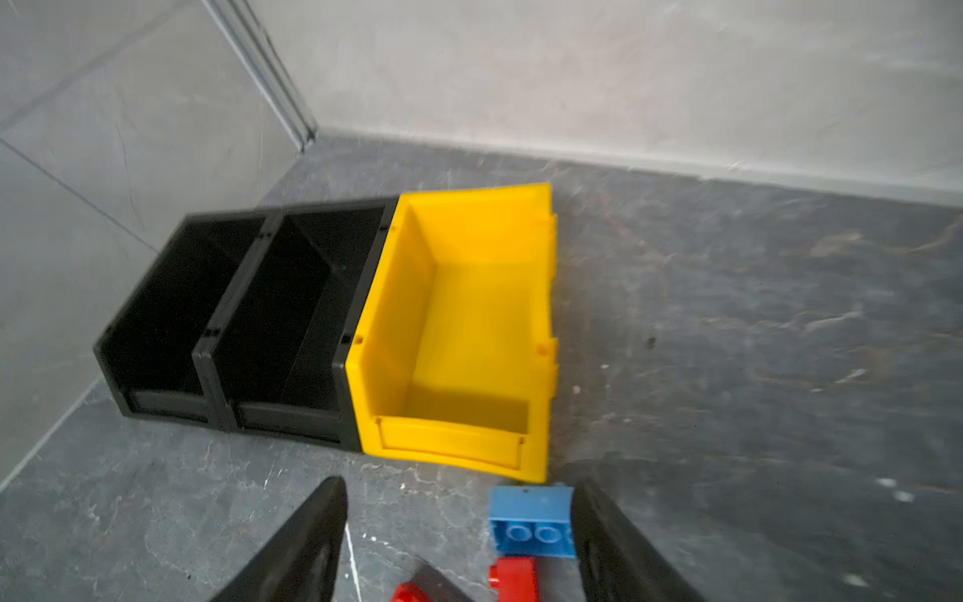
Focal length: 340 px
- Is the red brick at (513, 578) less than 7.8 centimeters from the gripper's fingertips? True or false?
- False
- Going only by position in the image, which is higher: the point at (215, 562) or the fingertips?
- The fingertips
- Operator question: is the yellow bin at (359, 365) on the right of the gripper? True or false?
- False
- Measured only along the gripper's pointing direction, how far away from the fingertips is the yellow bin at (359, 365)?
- Roughly 0.11 meters
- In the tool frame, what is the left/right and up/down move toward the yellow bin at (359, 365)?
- Left by 0.06 meters; down by 0.04 meters
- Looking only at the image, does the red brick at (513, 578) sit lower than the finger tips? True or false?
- True
